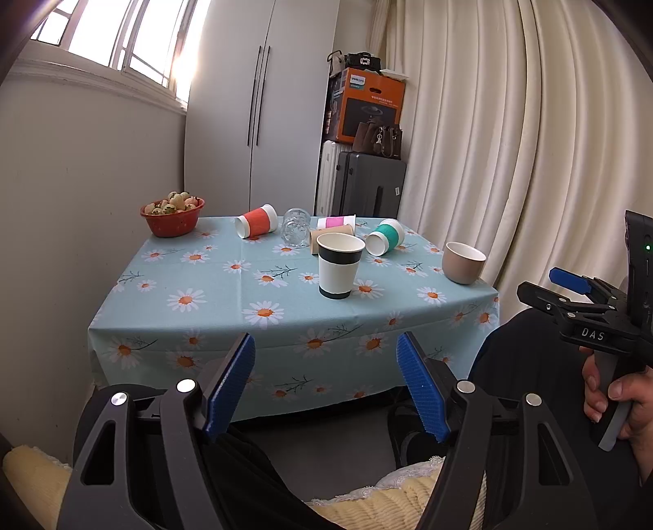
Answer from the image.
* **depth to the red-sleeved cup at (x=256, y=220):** 0.584 meters
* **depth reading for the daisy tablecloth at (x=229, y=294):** 0.387 meters
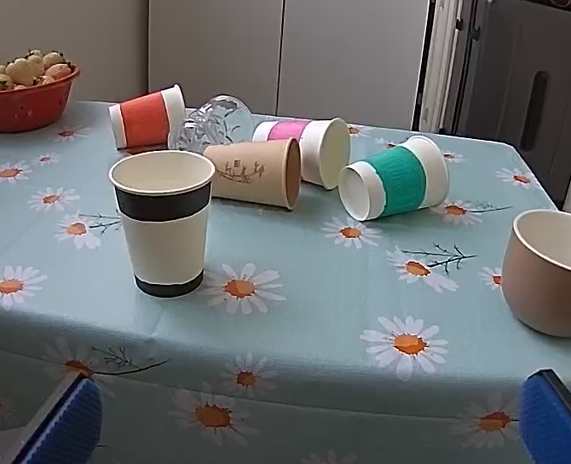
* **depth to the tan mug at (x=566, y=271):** 0.319 meters
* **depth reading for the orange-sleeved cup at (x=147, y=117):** 0.614 meters
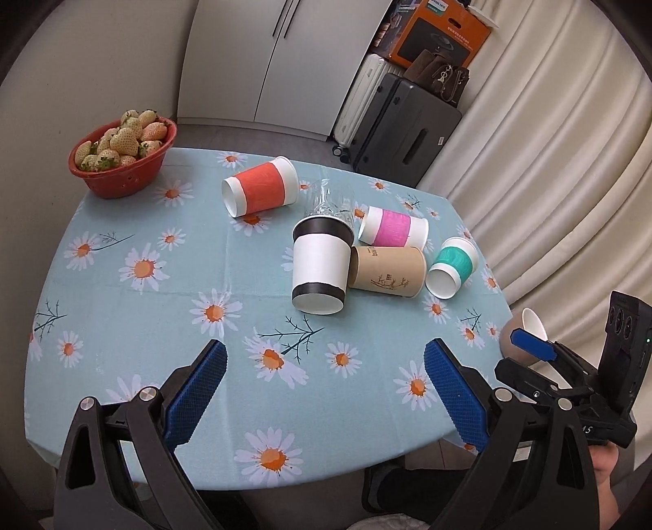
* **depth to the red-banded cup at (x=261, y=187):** 0.302 meters
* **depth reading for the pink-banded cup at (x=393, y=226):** 0.346 meters
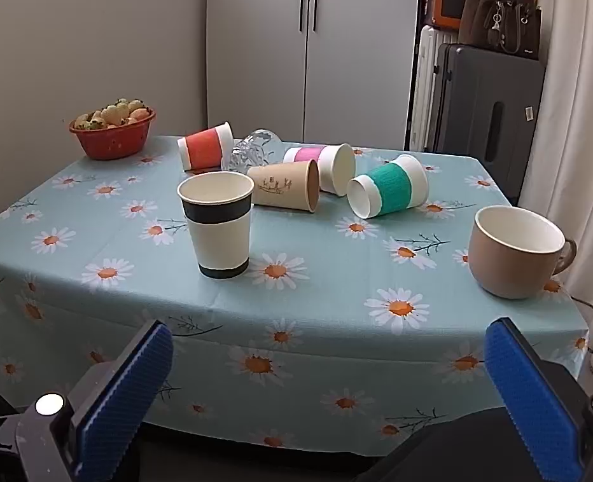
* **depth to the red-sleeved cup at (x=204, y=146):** 0.623 meters
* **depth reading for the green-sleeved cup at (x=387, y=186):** 0.484 meters
